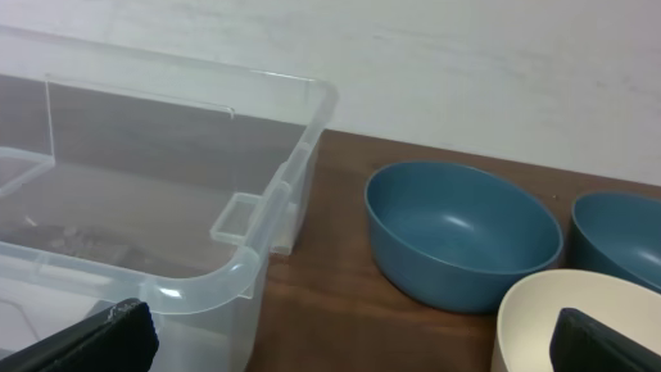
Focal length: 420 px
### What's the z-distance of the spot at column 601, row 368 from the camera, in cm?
In this image, the depth of the spot at column 601, row 368 is roughly 7.5 cm.

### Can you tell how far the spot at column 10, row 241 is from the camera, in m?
The spot at column 10, row 241 appears at a camera distance of 0.346 m.

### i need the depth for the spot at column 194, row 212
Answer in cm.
The range from the camera to the spot at column 194, row 212 is 40.4 cm.

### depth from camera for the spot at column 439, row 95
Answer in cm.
The distance from the camera to the spot at column 439, row 95 is 55.4 cm.

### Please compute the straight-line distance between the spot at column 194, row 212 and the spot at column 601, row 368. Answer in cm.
The real-world distance between the spot at column 194, row 212 and the spot at column 601, row 368 is approximately 37.5 cm.

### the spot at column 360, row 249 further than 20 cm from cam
yes

